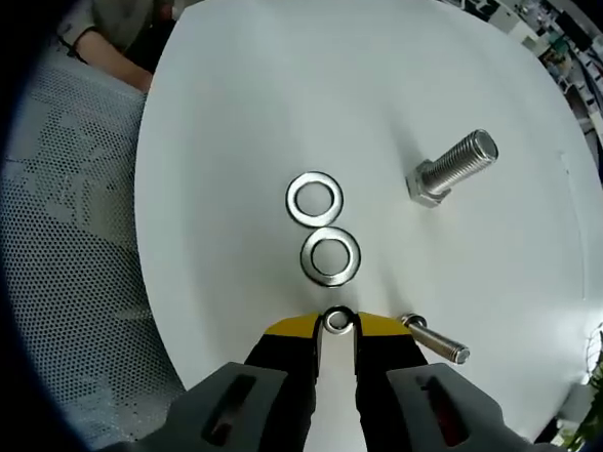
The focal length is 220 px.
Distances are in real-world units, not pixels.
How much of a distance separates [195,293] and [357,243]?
0.356ft

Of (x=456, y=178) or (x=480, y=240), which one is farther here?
(x=480, y=240)

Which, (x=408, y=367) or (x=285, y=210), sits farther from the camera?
(x=285, y=210)

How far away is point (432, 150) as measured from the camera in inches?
5.49

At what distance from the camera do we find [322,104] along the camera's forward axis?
145 millimetres

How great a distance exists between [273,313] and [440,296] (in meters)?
0.112

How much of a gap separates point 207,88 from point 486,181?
0.260m

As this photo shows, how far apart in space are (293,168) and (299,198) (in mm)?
21

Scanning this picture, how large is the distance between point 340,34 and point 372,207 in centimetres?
19.8

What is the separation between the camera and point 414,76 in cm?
15.3

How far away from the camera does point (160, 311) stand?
0.122 meters

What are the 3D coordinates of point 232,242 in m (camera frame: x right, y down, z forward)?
(-0.043, 0.010, 0.129)

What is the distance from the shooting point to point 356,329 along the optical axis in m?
0.091

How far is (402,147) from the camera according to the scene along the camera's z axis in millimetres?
139

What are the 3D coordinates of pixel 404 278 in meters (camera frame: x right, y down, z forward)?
(0.065, 0.034, 0.125)

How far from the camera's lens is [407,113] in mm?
145

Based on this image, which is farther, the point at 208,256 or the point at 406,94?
the point at 406,94

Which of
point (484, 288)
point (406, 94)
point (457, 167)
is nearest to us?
point (457, 167)

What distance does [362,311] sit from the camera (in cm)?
12.2

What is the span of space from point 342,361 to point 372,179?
0.120m

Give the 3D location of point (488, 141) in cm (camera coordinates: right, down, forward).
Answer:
(8.9, -4.1, 6.9)

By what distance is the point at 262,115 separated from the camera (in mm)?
144

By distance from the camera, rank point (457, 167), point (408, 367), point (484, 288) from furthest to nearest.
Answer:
point (484, 288)
point (457, 167)
point (408, 367)
